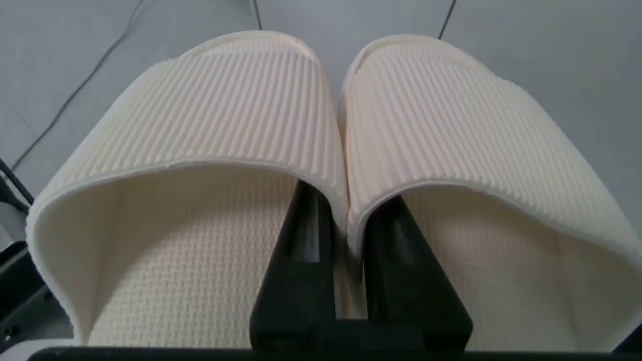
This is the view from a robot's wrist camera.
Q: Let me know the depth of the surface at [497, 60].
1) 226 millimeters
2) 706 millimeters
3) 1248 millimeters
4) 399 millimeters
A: 4)
